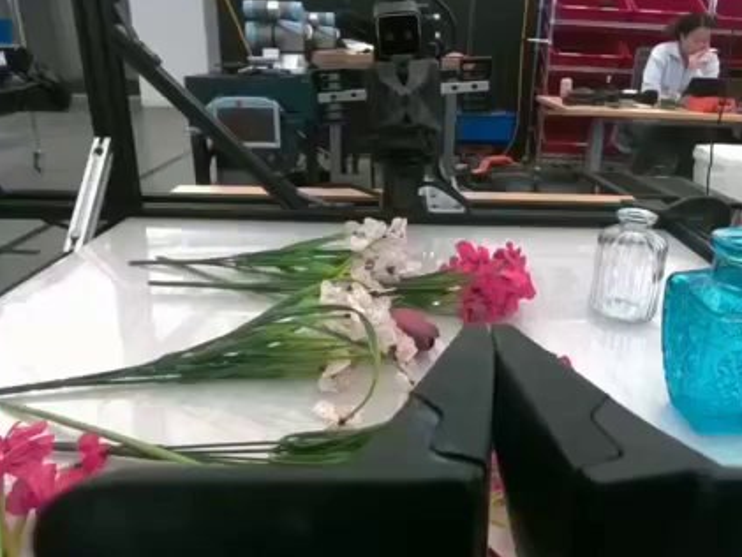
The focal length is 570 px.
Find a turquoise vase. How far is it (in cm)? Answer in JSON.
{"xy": [739, 325], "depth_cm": 33.3}
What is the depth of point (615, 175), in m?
2.65
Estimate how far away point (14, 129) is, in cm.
418.0
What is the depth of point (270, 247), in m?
0.65
